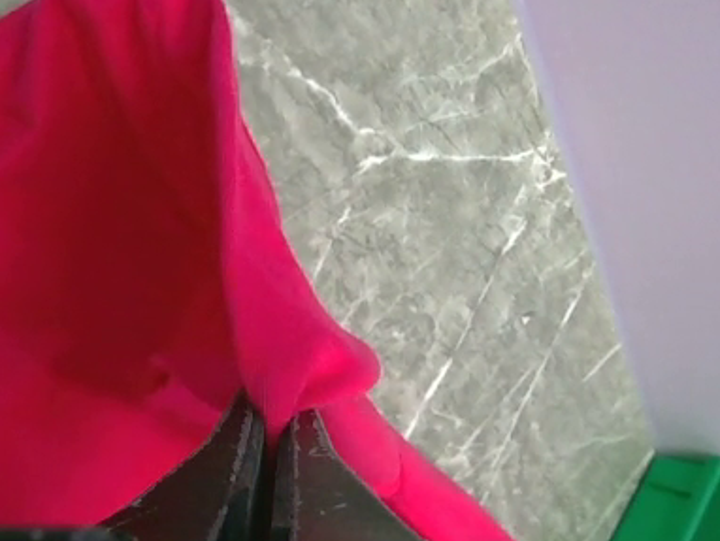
Is the spot at pixel x=634, y=540 or the spot at pixel x=100, y=347 the nearer one? Answer in a sentence. Answer: The spot at pixel x=100, y=347 is nearer.
Depth of the spot at pixel x=651, y=221 from the viewer? A rough figure will do. Tell me briefly. Answer: Looks like 530 millimetres.
Let me check the distance from the spot at pixel x=634, y=540 to the spot at pixel x=638, y=48. A rough figure will do. Answer in a sentence. Answer: The distance is about 425 millimetres.
Is the spot at pixel x=507, y=161 or is the spot at pixel x=274, y=379 the farther one from the camera? Tell me briefly. Answer: The spot at pixel x=507, y=161.
